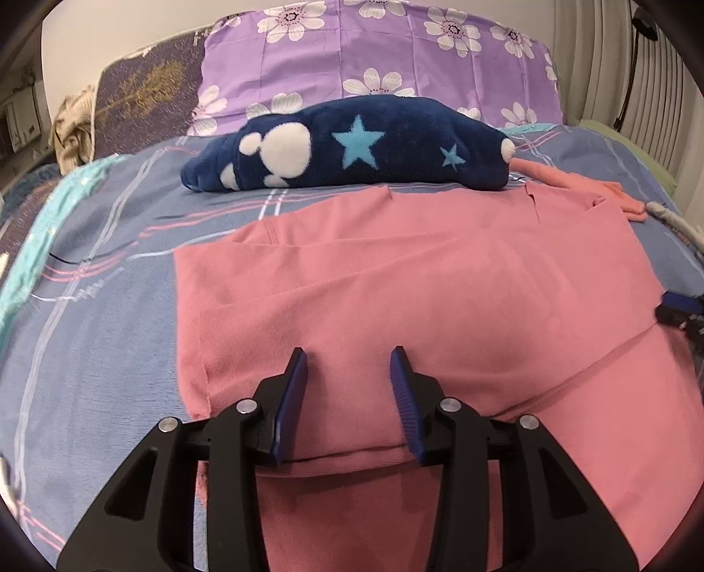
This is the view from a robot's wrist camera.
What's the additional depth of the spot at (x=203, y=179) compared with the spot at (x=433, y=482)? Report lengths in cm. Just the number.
19.9
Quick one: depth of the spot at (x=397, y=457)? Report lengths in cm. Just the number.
8.7
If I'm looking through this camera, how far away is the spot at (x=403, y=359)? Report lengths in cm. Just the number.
10.5
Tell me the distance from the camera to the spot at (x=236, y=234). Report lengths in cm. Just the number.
18.8
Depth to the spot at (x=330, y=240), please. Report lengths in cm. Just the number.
18.0
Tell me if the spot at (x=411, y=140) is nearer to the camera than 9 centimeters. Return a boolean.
false
